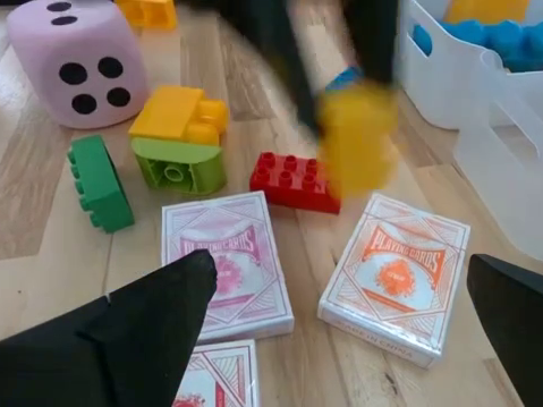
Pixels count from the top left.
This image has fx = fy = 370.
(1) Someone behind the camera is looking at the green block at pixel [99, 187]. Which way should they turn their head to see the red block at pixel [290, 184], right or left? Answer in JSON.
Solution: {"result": "right"}
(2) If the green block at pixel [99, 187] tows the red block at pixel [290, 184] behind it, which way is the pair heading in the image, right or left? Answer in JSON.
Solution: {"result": "left"}
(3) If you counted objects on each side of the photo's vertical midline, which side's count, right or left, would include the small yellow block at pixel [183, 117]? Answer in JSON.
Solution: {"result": "left"}
